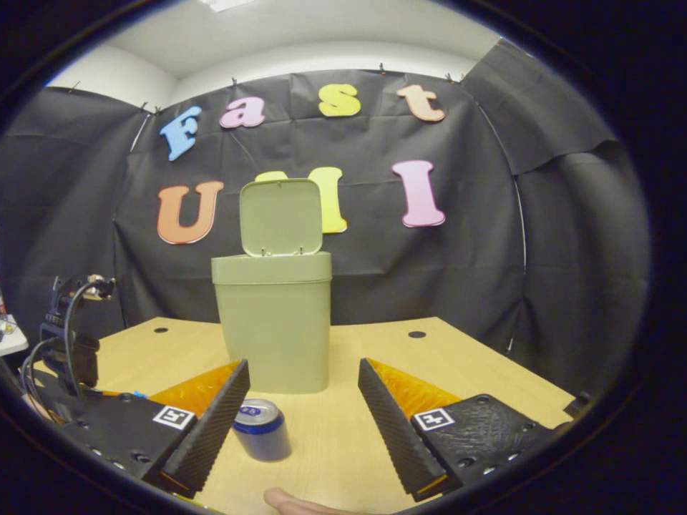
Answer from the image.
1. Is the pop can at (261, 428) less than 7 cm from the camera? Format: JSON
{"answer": false}
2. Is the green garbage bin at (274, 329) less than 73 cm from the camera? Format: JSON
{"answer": true}
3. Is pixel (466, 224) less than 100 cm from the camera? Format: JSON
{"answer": true}
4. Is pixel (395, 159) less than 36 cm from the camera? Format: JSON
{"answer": false}
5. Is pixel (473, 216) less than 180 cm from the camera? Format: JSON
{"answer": true}
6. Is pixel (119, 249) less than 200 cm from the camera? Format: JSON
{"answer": true}
